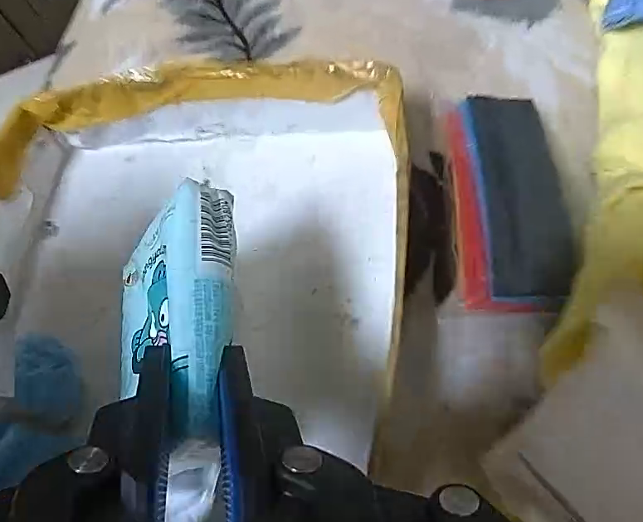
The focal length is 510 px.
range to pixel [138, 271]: 142 mm
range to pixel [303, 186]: 203 mm
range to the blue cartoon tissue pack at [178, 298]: 118 mm
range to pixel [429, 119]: 202 mm
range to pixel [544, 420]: 112 mm
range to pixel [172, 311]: 117 mm
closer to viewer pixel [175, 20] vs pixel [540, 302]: pixel [540, 302]
